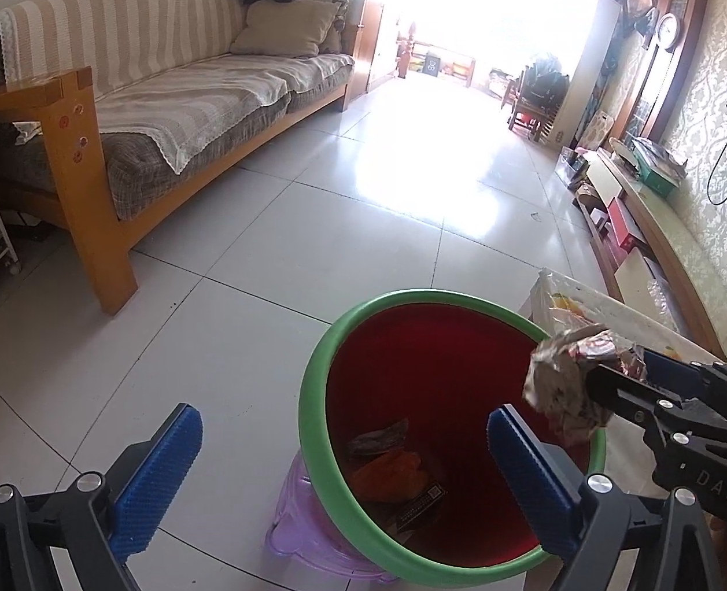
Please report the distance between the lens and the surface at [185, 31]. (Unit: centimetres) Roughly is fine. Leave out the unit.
107
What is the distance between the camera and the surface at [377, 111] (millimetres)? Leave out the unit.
2187
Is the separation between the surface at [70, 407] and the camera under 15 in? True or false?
False.
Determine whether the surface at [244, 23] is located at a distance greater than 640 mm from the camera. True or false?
True.
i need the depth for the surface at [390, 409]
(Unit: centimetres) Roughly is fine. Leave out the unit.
39
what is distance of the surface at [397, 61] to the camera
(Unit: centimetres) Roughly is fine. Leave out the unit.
316
